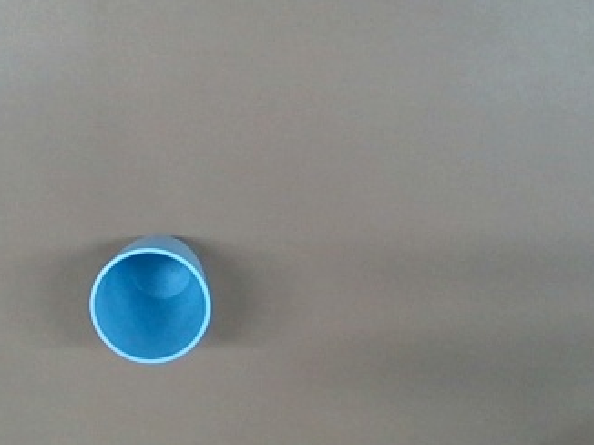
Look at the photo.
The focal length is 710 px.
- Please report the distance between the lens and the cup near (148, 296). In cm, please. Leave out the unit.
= 55.6
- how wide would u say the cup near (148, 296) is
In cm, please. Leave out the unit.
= 8.8
